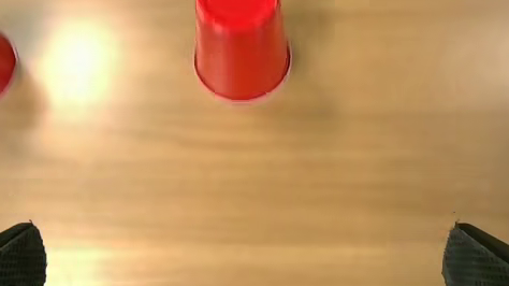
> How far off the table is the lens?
roughly 15.0 inches
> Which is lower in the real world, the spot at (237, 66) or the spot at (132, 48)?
the spot at (132, 48)
